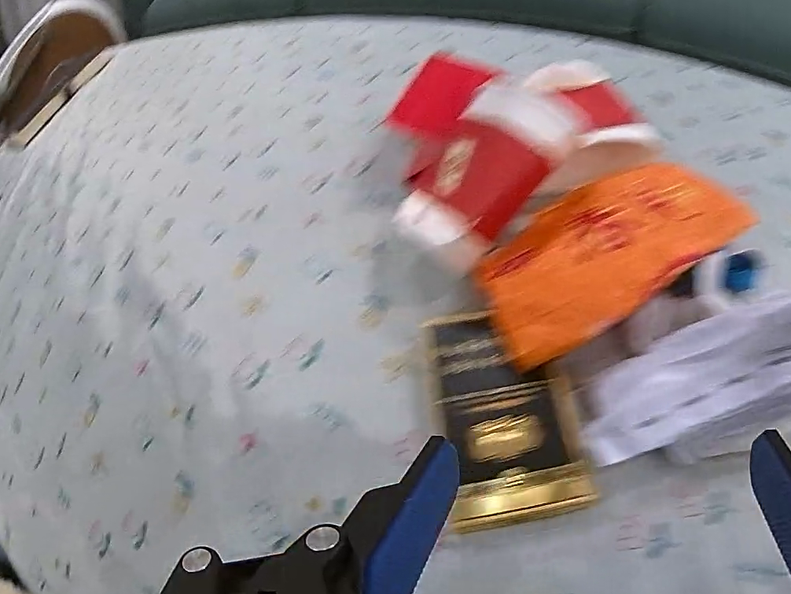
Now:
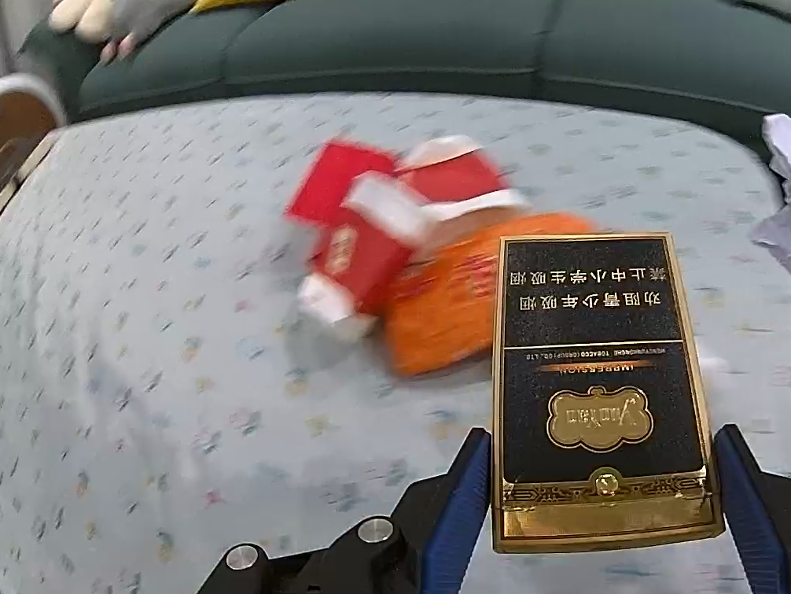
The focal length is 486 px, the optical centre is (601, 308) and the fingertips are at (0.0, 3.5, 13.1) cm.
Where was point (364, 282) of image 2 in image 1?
[483, 202]
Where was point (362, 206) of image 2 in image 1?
[493, 115]
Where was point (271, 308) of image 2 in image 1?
[351, 225]
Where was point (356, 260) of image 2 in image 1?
[473, 178]
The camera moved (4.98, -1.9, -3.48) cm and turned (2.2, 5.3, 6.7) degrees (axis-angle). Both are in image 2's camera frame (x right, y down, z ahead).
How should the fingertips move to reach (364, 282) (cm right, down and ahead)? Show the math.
Match in image 1: (483, 202)
Lens distortion: too large to triangulate
Depth by eye ≈ 23.0 cm
Right of the camera ≈ -12.3 cm
Down from the camera ≈ -1.4 cm
Offset = (right, down, depth) - fingertips = (-12.3, -1.4, 23.0) - (0.0, 3.5, 13.1) = (-12.3, -4.9, 9.9) cm
Would closing now pinch that exact spot? no
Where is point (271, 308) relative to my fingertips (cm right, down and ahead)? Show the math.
Match in image 1: (351, 225)
Lens distortion: too large to triangulate
Depth by eye ≈ 26.9 cm
Right of the camera ≈ -21.9 cm
Down from the camera ≈ 0.0 cm
Offset = (right, down, depth) - fingertips = (-21.9, 0.0, 26.9) - (0.0, 3.5, 13.1) = (-21.9, -3.5, 13.8) cm
Would closing now pinch that exact spot? no
